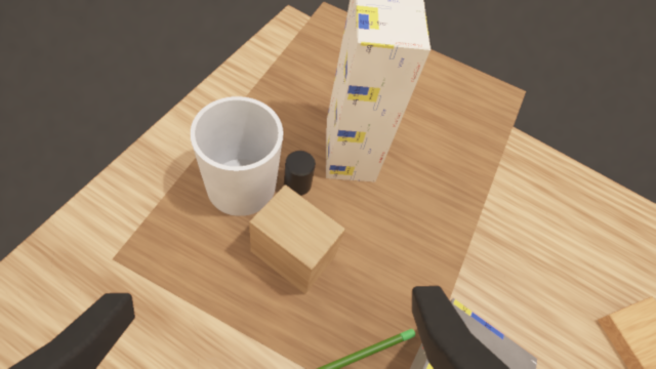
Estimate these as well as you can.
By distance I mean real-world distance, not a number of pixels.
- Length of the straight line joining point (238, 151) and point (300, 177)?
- About 76 millimeters.
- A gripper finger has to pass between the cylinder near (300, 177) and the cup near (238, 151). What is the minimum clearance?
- About 6 millimeters.
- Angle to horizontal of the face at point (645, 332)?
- About 0 deg.
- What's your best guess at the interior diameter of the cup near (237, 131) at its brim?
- About 68 millimeters.
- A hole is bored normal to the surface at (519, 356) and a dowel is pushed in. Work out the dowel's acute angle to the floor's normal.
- About 32 deg.
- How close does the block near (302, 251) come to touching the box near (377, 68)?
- About 63 millimeters.
